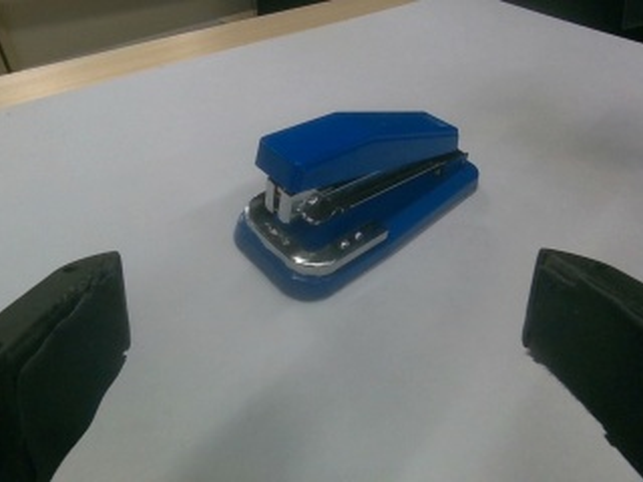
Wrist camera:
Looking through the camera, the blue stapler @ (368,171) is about 18.1 cm away.
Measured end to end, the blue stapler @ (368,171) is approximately 11.3 cm.
